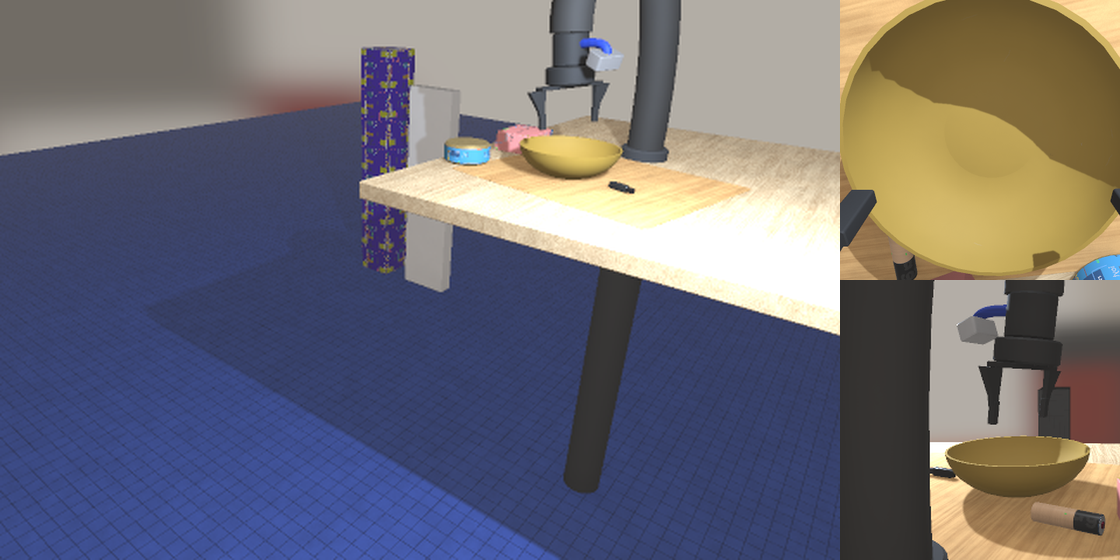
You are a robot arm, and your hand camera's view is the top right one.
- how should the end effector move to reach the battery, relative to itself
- left 7.7 cm, down 11.5 cm, forward 5.8 cm
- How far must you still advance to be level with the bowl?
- about 8.0 cm
